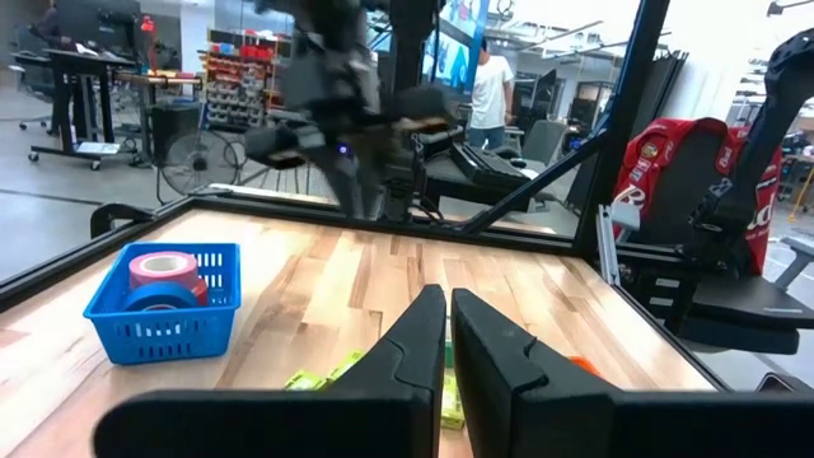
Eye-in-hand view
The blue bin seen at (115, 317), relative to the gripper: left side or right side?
Left
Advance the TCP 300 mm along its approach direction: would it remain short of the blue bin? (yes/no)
No
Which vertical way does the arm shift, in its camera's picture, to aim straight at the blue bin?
Down
